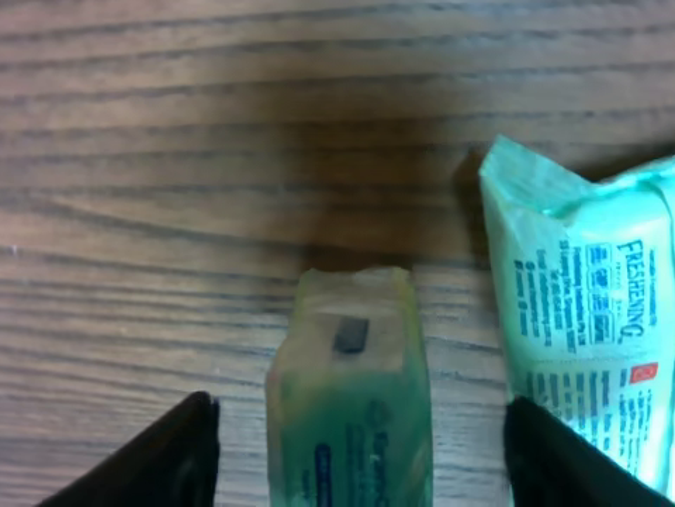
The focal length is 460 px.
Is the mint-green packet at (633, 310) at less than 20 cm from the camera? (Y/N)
Y

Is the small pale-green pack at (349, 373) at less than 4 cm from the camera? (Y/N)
N

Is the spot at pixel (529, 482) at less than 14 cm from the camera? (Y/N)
Y

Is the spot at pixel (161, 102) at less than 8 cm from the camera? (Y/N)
N

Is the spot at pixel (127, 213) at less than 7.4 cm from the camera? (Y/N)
N

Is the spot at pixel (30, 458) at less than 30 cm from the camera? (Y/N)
Y

